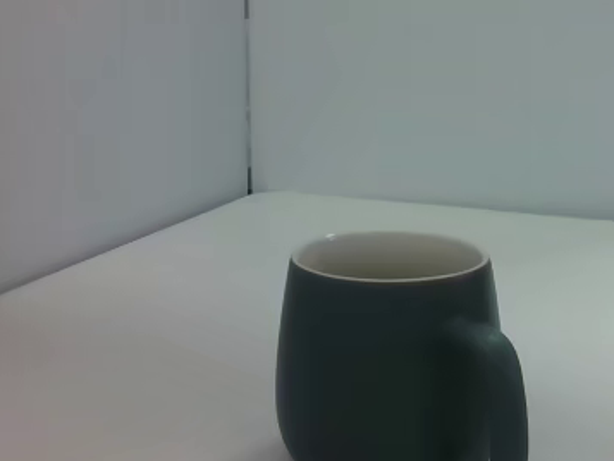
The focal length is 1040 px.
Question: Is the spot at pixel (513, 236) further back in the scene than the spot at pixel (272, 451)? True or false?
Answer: true

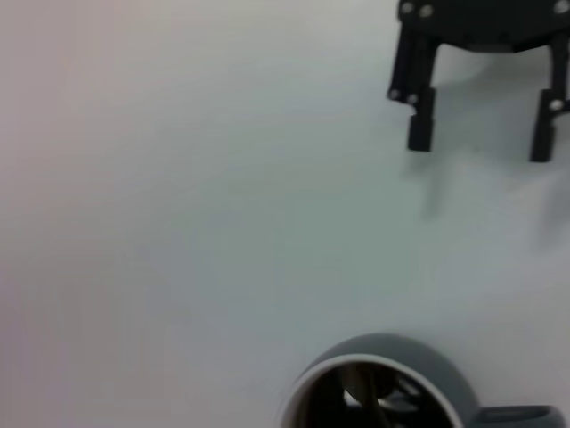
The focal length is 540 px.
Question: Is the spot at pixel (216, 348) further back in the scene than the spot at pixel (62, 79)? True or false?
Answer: false

